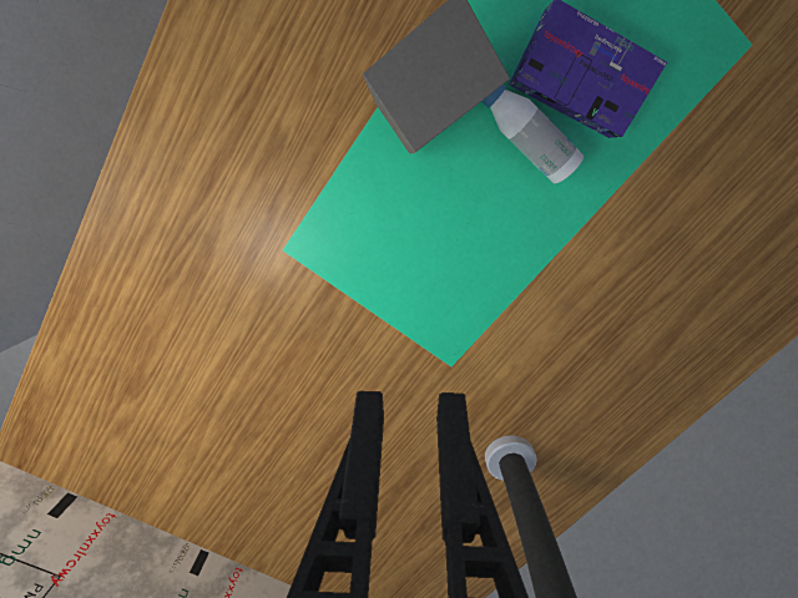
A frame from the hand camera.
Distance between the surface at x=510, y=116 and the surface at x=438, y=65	17.7 centimetres
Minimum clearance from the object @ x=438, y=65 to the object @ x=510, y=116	0.9 centimetres
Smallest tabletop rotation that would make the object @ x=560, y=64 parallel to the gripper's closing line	24 deg
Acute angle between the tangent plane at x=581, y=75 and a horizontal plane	0 deg
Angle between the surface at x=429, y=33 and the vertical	90 deg
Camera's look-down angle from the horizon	69 deg
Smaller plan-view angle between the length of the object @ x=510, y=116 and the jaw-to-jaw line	40 deg
